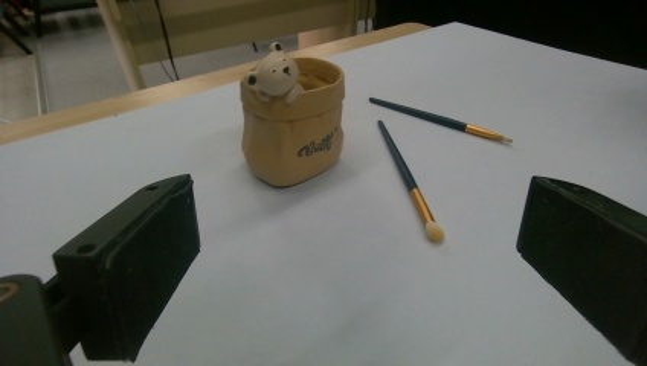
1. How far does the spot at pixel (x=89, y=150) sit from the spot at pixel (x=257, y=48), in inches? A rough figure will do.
95in
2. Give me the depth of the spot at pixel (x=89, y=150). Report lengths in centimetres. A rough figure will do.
31cm
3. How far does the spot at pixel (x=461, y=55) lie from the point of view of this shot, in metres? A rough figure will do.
0.49m
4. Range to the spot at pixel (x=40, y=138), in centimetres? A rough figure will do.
32cm
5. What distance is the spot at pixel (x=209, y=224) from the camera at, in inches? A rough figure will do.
9in
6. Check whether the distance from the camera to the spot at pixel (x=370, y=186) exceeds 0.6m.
no
